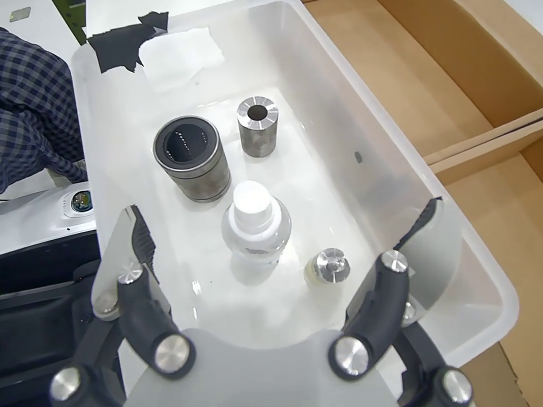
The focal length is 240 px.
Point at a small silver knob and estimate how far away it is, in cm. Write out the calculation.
Position in the image: (329, 267)
Edges: (322, 250), (340, 282)
Size in the image = sqrt((340 - 322)**2 + (282 - 250)**2) = 37 px
True size ~ 2.5 cm
Depth = focal length * true size / size in the image = 240 * 2.5 / 37 = 16.2 cm
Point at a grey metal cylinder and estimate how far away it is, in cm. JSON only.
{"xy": [258, 130], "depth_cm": 21.1}
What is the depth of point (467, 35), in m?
0.260
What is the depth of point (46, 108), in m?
0.503
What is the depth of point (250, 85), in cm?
28.0
